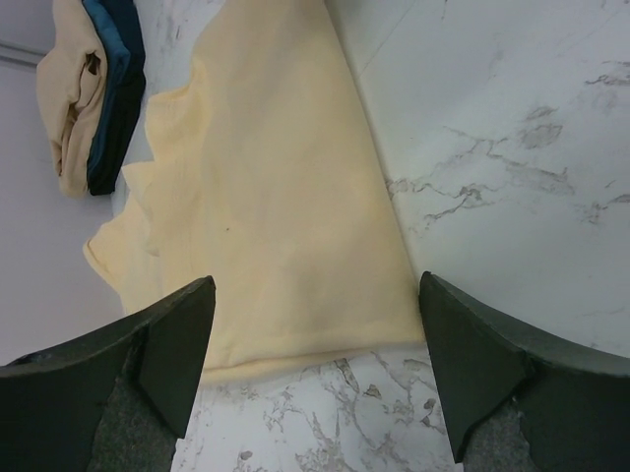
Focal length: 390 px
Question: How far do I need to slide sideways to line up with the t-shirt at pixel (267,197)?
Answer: Roughly 2.8 centimeters left for the t-shirt.

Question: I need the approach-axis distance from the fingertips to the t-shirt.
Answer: The t-shirt is 7.3 centimeters ahead.

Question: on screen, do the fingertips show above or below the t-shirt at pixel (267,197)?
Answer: The fingertips appear below the t-shirt at pixel (267,197) in the image.

